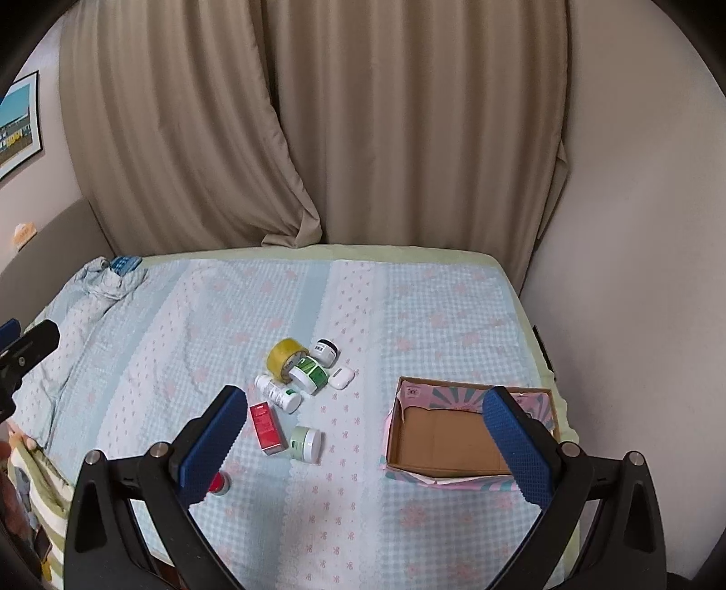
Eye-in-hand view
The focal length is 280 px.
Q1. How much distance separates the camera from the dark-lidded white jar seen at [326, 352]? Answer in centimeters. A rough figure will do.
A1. 62 cm

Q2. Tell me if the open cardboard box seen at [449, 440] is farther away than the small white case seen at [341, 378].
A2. no

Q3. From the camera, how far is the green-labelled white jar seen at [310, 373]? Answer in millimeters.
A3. 563 mm

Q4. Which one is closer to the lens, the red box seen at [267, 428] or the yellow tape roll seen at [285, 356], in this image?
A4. the red box

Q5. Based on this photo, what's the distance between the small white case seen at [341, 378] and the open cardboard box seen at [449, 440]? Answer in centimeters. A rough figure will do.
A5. 27 cm

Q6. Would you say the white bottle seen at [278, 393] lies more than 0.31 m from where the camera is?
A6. yes

